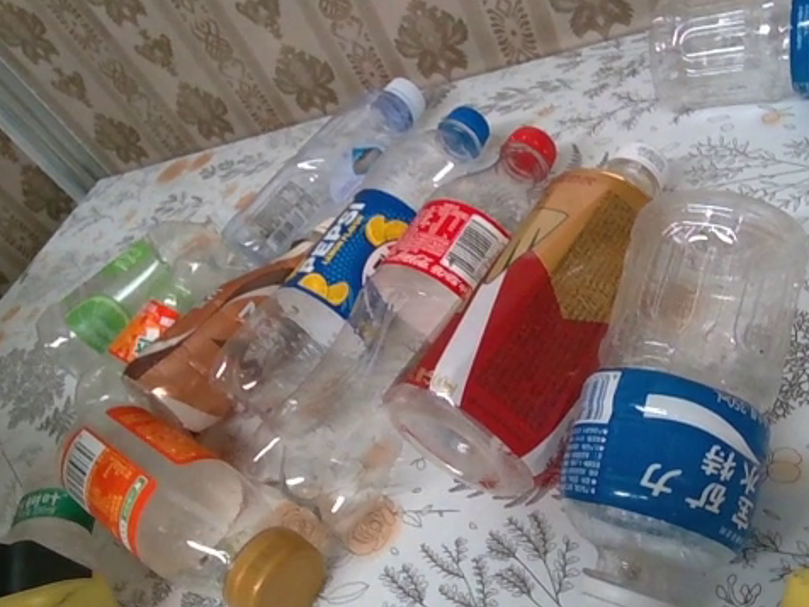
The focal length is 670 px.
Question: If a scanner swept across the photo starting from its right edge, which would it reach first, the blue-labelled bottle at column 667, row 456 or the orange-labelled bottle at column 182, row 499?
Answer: the blue-labelled bottle

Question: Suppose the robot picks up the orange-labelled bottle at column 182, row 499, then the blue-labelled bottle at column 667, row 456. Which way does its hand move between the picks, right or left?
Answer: right

